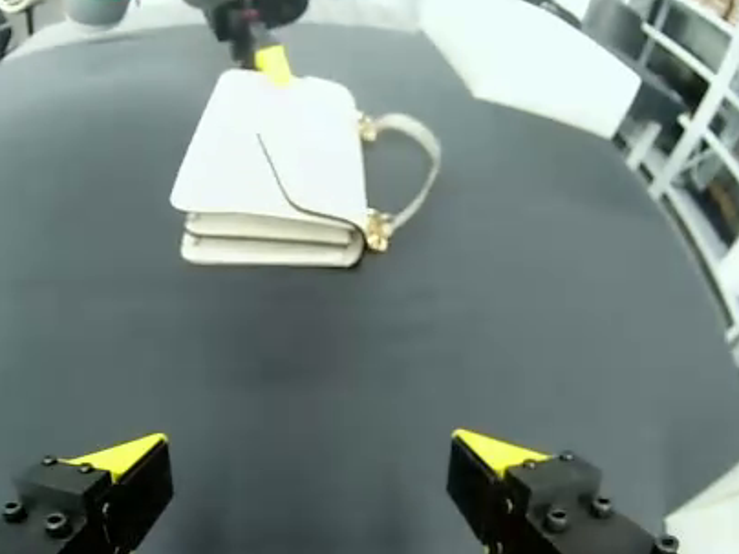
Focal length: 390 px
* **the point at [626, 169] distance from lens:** 21.9 inches
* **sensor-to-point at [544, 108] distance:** 22.1 inches
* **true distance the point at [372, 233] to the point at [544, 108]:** 18.5 inches
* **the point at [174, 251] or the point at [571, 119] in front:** The point at [174, 251]
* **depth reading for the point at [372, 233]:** 11.6 inches
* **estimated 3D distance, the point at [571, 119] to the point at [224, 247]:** 24.2 inches
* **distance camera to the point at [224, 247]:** 10.5 inches
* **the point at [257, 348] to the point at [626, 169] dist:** 26.0 inches
